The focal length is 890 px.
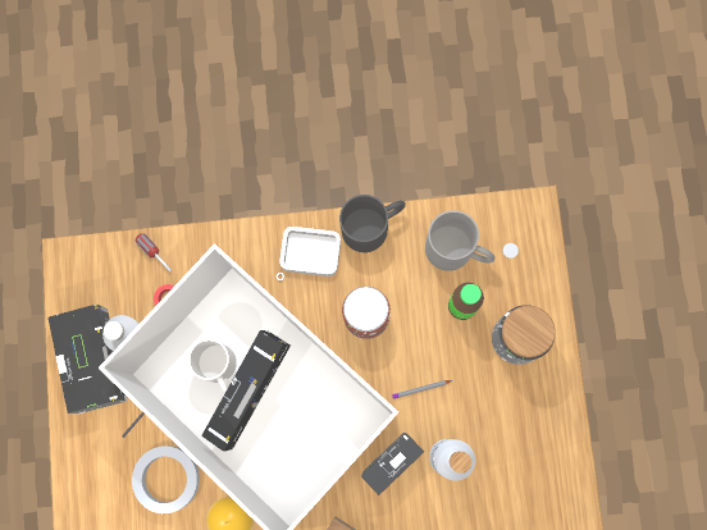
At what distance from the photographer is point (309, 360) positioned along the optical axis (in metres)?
1.494

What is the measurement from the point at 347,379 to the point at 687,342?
4.251ft

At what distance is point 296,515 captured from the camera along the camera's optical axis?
1.448 metres

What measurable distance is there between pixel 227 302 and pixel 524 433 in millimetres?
541

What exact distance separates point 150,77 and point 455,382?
1547 mm

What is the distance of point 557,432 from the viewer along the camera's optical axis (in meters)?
1.466

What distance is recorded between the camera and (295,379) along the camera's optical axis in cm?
148.9

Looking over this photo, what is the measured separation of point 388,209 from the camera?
146.3cm

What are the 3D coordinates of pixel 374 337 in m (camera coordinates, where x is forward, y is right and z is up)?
(1.494, 0.035, -0.122)

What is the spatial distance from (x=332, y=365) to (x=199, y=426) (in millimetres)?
247

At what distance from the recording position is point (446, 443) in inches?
52.18

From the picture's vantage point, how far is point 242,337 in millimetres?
1504

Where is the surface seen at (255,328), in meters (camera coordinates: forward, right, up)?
(1.507, -0.167, -0.108)

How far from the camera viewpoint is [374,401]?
4.853 feet

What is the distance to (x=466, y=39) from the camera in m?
2.597

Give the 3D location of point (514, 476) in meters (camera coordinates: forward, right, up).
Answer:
(1.454, 0.261, -0.345)
